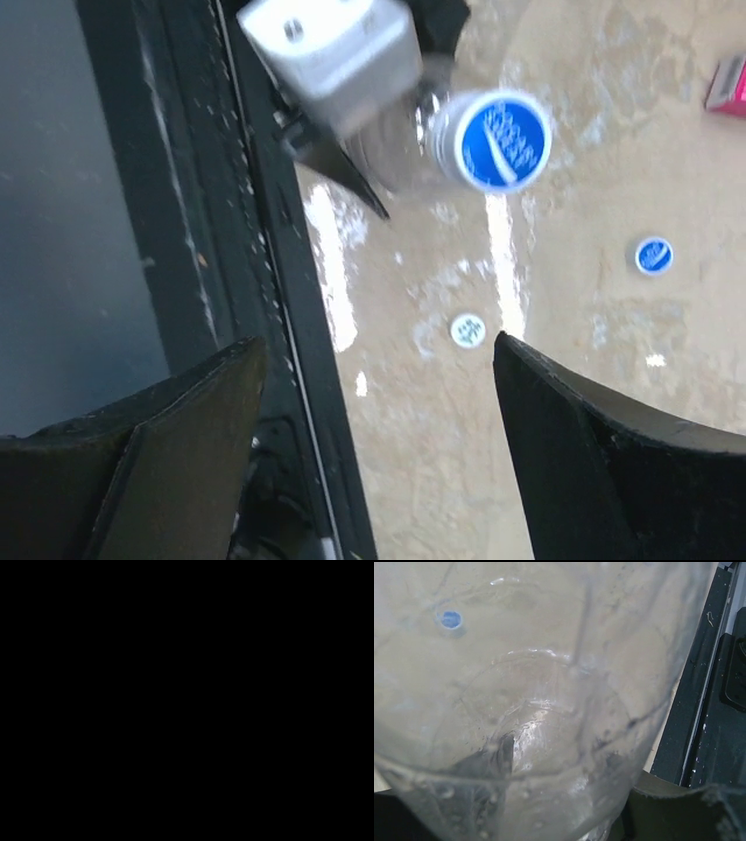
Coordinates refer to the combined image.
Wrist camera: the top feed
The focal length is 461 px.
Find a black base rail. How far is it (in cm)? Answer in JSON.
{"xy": [175, 234], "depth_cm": 38.9}
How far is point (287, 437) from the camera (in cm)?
41.6
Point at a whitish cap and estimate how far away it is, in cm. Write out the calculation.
Position in the image: (466, 329)
Edges: (449, 331), (485, 331)
Span in pixels = 485 - 449 = 36 px
Actual span ~ 3.0 cm
Distance = focal length * actual span / span in pixels = 461 * 3.0 / 36 = 38.4 cm
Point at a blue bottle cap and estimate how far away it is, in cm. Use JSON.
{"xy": [502, 140], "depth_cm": 13.3}
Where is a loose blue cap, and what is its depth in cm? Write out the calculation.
Position in the image: (651, 255)
Edges: (635, 256), (673, 256)
Span in pixels = 673 - 635 = 38 px
Actual span ~ 2.8 cm
Distance = focal length * actual span / span in pixels = 461 * 2.8 / 38 = 34.0 cm
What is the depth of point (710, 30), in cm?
33.6
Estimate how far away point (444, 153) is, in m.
0.140
